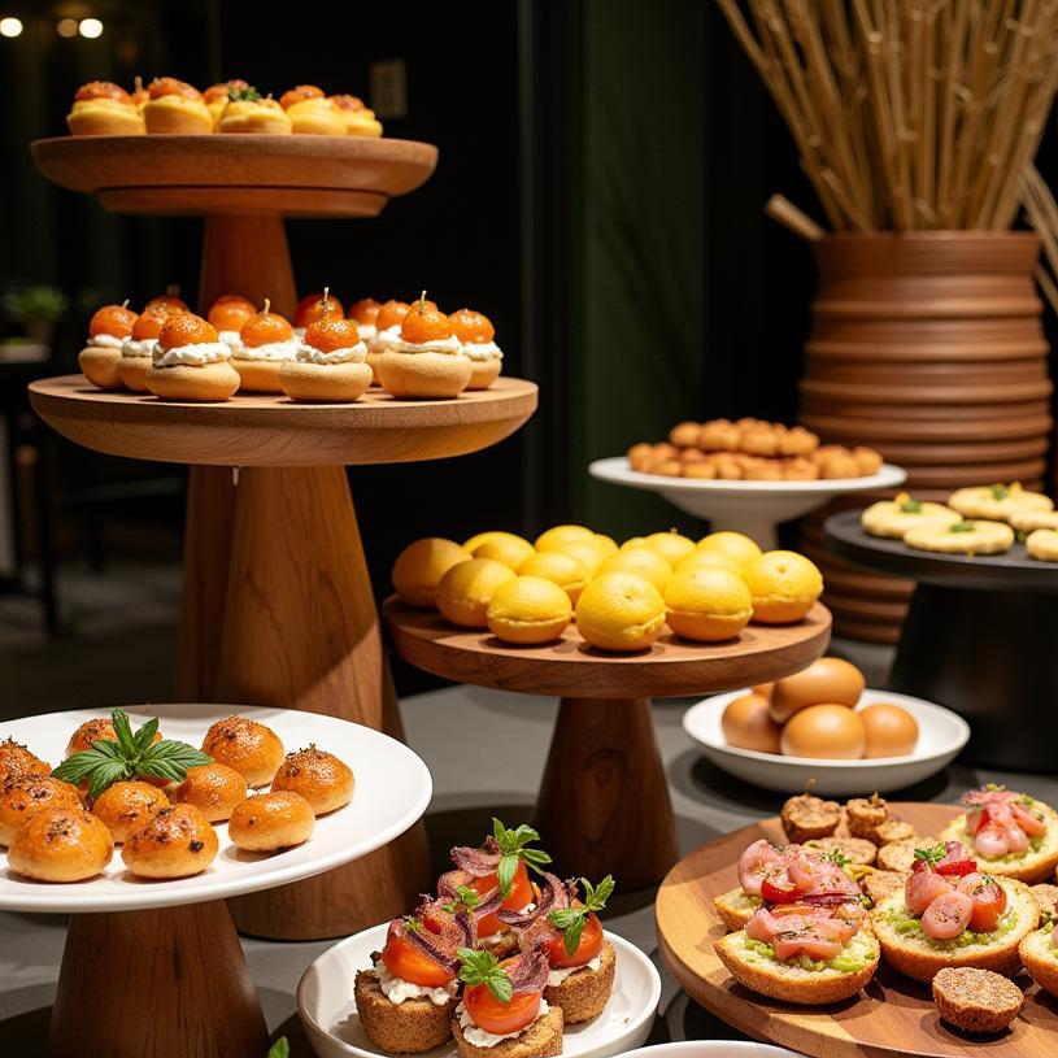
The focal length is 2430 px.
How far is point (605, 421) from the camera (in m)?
2.44
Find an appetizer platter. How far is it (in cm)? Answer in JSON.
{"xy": [970, 962], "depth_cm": 120.9}
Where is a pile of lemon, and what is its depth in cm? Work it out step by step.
Pixel: (608, 587)
Edge pixels: (392, 583), (819, 591)
Span in the image = √((819 - 392)² + (591 - 583)²) = 427 px
Actual span ≈ 24.8 cm
Distance = focal length × actual span / span in the image = 2430 × 24.8 / 427 = 141.1 cm
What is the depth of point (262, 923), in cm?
139.9
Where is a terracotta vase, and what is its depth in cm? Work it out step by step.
Pixel: (923, 379)
Edge pixels: (871, 639), (954, 231)
Span in the image = √((954 - 871)² + (639 - 231)²) = 416 px
Actual span ≈ 35.2 cm
Distance = focal length × actual span / span in the image = 2430 × 35.2 / 416 = 205.6 cm
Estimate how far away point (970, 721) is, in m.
1.74
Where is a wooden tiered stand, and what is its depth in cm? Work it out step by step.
Pixel: (277, 466)
Edge pixels: (223, 142), (343, 932)
Span in the image = √((343 - 223)² + (932 - 142)²) = 799 px
Actual span ≈ 45.4 cm
Distance = focal length × actual span / span in the image = 2430 × 45.4 / 799 = 138.1 cm
